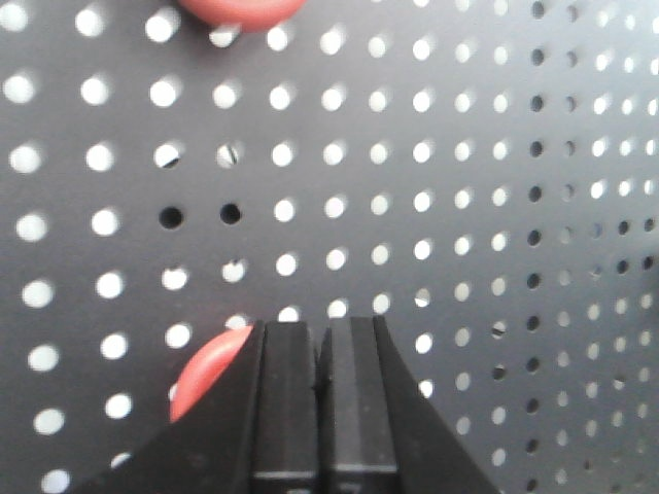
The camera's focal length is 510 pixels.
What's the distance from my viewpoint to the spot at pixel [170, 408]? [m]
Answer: about 0.143 meters
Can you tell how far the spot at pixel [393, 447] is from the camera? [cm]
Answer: about 7.1 centimeters
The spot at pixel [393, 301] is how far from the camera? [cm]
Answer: about 16.6 centimeters
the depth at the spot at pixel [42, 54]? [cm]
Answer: about 12.1 centimeters
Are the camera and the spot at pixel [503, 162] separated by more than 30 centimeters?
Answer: no
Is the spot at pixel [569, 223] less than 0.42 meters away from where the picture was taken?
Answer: yes
